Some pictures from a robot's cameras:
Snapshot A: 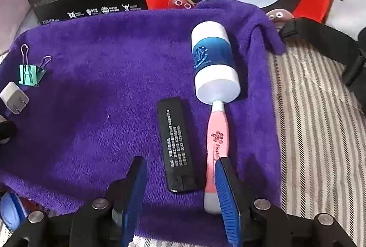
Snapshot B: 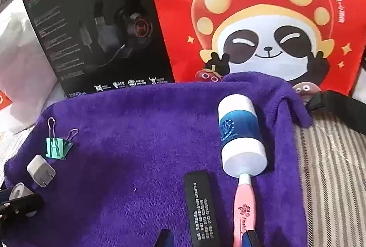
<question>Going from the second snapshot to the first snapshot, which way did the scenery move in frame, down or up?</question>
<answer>up</answer>
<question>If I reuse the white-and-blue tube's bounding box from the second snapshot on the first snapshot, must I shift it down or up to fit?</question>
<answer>up</answer>
